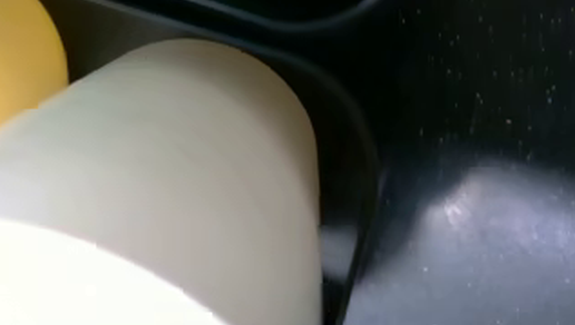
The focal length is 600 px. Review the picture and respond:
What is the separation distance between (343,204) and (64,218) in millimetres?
87

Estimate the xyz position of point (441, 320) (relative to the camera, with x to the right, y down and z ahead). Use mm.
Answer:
(41, 42, 155)

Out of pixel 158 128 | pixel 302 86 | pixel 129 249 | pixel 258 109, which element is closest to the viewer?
pixel 129 249

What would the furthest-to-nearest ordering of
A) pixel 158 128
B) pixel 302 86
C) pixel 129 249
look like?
pixel 302 86, pixel 158 128, pixel 129 249

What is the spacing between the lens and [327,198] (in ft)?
0.505

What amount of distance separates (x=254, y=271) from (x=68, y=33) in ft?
0.333

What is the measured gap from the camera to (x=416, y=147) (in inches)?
5.57

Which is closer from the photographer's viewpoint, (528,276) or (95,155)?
(95,155)

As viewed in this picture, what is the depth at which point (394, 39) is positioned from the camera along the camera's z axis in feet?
0.440

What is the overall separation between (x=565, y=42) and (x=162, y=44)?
9.0 centimetres

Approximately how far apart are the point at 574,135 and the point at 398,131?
0.129 feet

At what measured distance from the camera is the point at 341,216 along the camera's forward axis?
0.507 feet

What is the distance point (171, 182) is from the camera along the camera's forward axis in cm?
9.1

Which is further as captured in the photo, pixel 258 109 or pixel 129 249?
pixel 258 109

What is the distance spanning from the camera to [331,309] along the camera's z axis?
166 mm

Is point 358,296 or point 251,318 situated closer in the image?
point 251,318

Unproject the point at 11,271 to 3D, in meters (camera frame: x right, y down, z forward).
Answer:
(-0.052, 0.021, 0.116)

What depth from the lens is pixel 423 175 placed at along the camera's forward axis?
143 millimetres

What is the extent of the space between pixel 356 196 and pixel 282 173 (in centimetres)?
4.2

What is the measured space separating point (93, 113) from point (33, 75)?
5.5 cm

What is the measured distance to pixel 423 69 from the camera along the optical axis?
0.134 metres

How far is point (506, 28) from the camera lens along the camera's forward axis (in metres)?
0.124

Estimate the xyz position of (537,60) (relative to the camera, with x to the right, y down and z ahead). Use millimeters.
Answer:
(54, -22, 124)
